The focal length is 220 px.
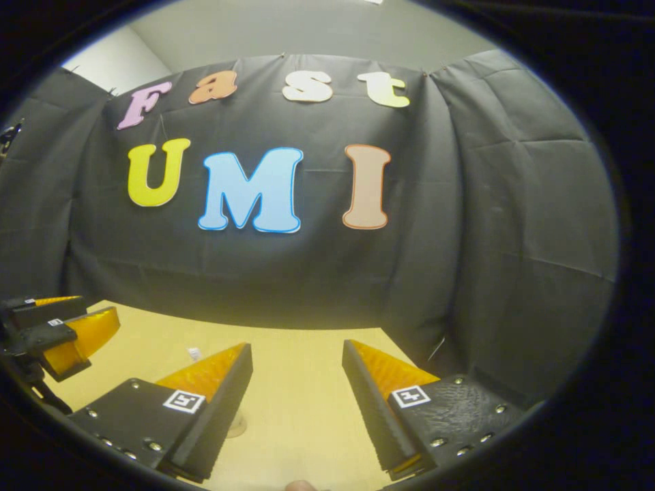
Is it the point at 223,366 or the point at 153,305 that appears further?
the point at 153,305

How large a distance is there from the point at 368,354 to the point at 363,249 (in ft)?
1.961

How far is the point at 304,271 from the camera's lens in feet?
2.299

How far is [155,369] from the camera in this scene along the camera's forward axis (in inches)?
12.18

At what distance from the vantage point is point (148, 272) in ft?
2.080

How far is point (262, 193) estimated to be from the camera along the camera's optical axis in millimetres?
665

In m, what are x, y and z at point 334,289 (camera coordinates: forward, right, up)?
(0.720, 0.026, -0.166)

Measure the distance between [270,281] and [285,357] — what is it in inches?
11.36

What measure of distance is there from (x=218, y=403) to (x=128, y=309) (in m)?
0.872

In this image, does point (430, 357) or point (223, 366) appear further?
point (430, 357)

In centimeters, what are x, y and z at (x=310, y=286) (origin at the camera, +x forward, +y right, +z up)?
(70.9, -5.5, -15.5)

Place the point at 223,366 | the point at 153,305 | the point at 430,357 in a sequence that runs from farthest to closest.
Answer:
the point at 430,357, the point at 153,305, the point at 223,366

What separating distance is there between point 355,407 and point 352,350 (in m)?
0.370

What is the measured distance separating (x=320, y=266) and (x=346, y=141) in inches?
19.68

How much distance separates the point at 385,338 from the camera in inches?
25.75

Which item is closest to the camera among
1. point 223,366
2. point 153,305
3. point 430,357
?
point 223,366

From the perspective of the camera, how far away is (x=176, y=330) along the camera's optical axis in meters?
0.520

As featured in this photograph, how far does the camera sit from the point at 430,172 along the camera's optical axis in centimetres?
69.6

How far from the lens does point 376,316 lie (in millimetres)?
748

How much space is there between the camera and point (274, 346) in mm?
563

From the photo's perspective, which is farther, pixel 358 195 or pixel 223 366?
pixel 358 195

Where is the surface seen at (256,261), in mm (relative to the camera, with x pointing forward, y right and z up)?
(685, -229, -59)

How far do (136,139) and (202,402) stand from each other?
1.106 meters
